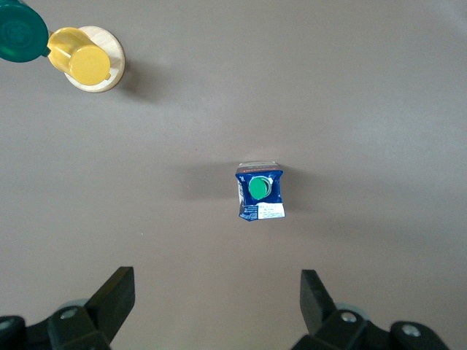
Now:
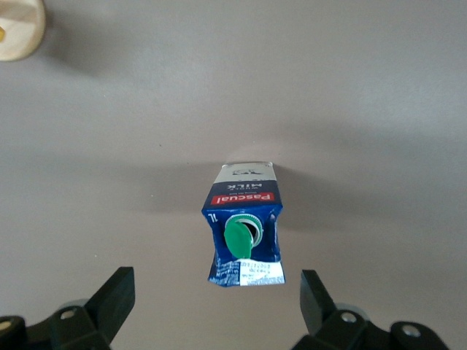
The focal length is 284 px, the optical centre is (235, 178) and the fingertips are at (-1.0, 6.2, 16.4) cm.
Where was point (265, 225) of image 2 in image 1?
[273, 183]
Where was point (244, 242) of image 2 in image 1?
[261, 188]
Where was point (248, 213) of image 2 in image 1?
[262, 175]
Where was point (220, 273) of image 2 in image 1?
[246, 210]
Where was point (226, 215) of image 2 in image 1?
[249, 177]
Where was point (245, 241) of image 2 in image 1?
[262, 188]
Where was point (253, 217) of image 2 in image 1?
[266, 178]
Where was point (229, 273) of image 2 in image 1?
[251, 213]
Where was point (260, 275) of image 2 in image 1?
[270, 212]
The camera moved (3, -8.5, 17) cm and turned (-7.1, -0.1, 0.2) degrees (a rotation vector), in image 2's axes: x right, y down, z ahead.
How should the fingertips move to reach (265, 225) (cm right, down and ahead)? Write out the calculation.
In image 1: (273, 183)
Lens distortion: small
Corrected for the turn = (273, 183) rotated by (7.1, 0.1, -0.2) degrees = (274, 148)
Shift in y = 148 - 225 = -77 px
Pixels from centre = 148 - 178 = -30 px
Depth = (focal length × move down - pixels from centre × move ahead) / shift = (284 × (-8.5) - (-30) × 17) / (-77) = (-2414 - (-510)) / (-77) = -1904 / (-77) = 24.7 cm
Right of the camera = (x - centre x) × depth / focal length = (265 - 235) × 24.7 / 284 = 2.6 cm
Down from the camera = (y - centre y) × depth / focal length = (225 - 178) × 24.7 / 284 = 4.1 cm
From the fingertips = (right, down, depth) - fingertips = (2.6, 4.1, 24.7) - (-1.0, 6.2, 16.4) = (3.6, -2.1, 8.3) cm
Between the fingers? no
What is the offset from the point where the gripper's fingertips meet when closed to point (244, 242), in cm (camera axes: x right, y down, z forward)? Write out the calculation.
In image 1: (261, 188)
Lens distortion: small
Corrected for the turn = (261, 188) rotated by (7.1, 0.1, -0.2) degrees = (262, 153)
Shift in y = 153 - 242 = -89 px
Pixels from centre = 153 - 178 = -25 px
Depth = (focal length × move down - pixels from centre × move ahead) / shift = (284 × (-8.5) - (-25) × 17) / (-89) = (-2414 - (-425)) / (-89) = -1989 / (-89) = 22.3 cm
Right of the camera = (x - centre x) × depth / focal length = (244 - 235) × 22.3 / 284 = 0.7 cm
Down from the camera = (y - centre y) × depth / focal length = (242 - 178) × 22.3 / 284 = 5.0 cm
From the fingertips = (right, down, depth) - fingertips = (0.7, 5.0, 22.3) - (-1.0, 6.2, 16.4) = (1.7, -1.2, 5.9) cm
Between the fingers? no
